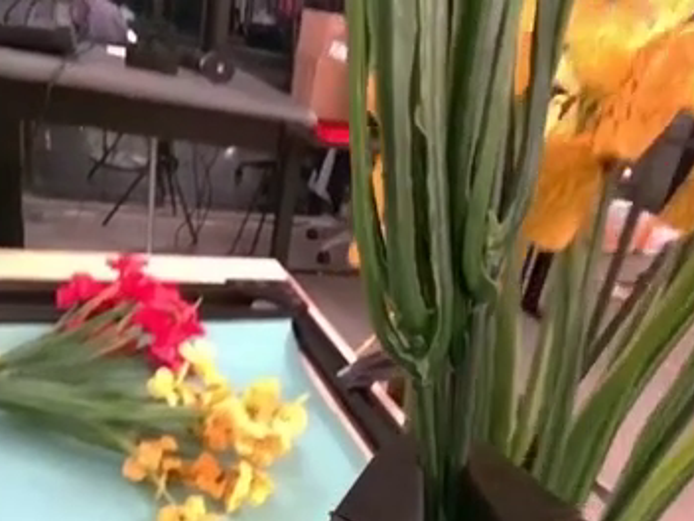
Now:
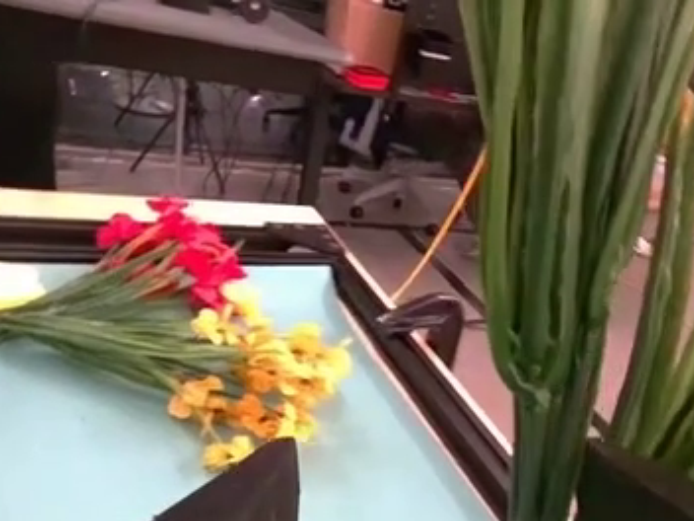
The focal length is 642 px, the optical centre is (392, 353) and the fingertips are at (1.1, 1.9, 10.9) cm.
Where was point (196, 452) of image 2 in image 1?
[149, 515]
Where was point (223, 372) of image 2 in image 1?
[180, 431]
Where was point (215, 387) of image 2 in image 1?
[170, 448]
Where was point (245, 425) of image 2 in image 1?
[200, 485]
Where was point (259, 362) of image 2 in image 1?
[215, 420]
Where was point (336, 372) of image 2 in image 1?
[292, 428]
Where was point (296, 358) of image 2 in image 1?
[251, 416]
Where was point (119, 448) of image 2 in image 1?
[70, 513]
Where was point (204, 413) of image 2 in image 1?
[158, 475]
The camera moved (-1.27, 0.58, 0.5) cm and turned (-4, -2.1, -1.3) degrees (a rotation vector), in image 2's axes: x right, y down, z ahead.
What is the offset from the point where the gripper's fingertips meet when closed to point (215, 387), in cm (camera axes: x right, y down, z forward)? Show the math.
In image 1: (170, 448)
Lens distortion: small, but the shift is too small to rely on once the turn is undone
Estimated depth ~ 34.6 cm
Right of the camera = (x - centre x) * depth / focal length = (215 - 392) * 34.6 / 642 = -9.5 cm
Down from the camera = (y - centre y) * depth / focal length = (387 - 353) * 34.6 / 642 = 1.8 cm
From the fingertips = (right, down, depth) - fingertips = (-9.5, 1.8, 34.6) - (1.1, 1.9, 10.9) = (-10.6, -0.1, 23.7) cm
If I closed now, would that point be between the fingertips? no
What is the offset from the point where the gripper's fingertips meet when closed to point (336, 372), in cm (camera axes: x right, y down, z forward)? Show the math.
In image 1: (292, 428)
Lens distortion: small
Without the rotation = (292, 428) rotated by (4, 2.1, 1.3) degrees = (315, 381)
Disparity in x = 315 - 336 = -21 px
Pixels from centre = 315 - 392 = -77 px
Depth = (focal length * move right - pixels from centre * move ahead) / disparity = (642 * (-1.27) - (-77) * 0.5) / (-21) = (-815.34 - (-38.5)) / (-21) = -776.84 / (-21) = 37.0 cm
Right of the camera = (x - centre x) * depth / focal length = (336 - 392) * 37.0 / 642 = -3.2 cm
Down from the camera = (y - centre y) * depth / focal length = (372 - 353) * 37.0 / 642 = 1.1 cm
From the fingertips = (right, down, depth) - fingertips = (-3.2, 1.1, 37.0) - (1.1, 1.9, 10.9) = (-4.3, -0.8, 26.1) cm
If I closed now, would that point be between the fingertips? no
